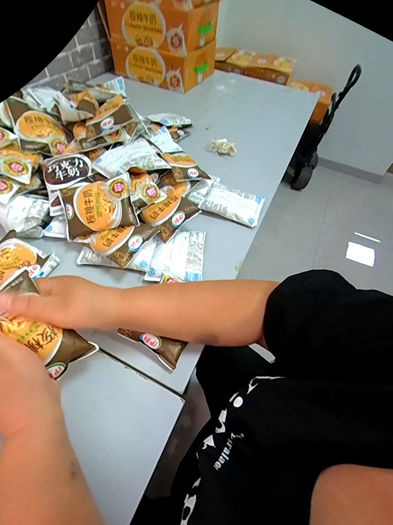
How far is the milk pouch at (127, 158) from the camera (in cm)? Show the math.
Endpoints: (92, 165), (157, 154)
Physical size: about 13.1 cm
Size in pixels = sqrt((157 - 92)^2 + (165 - 154)^2) = 66 px
Focal length: about 240 px
Depth = focal length * physical size / size in pixels = 240 * 13.1 / 66 = 47.6 cm
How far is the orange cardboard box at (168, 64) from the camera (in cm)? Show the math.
Endpoints: (113, 65), (214, 67)
Physical size: about 38.2 cm
Size in pixels = sqrt((214 - 113)^2 + (67 - 65)^2) = 101 px
Depth = focal length * physical size / size in pixels = 240 * 38.2 / 101 = 90.8 cm
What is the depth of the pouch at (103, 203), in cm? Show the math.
Endpoints: (64, 215), (130, 200)
Physical size: about 12.1 cm
Size in pixels = sqrt((130 - 64)^2 + (215 - 200)^2) = 68 px
Depth = focal length * physical size / size in pixels = 240 * 12.1 / 68 = 42.7 cm
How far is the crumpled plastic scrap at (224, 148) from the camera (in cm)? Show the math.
Endpoints: (210, 143), (236, 152)
Physical size: about 7.5 cm
Size in pixels = sqrt((236 - 210)^2 + (152 - 143)^2) = 28 px
Depth = focal length * physical size / size in pixels = 240 * 7.5 / 28 = 64.3 cm
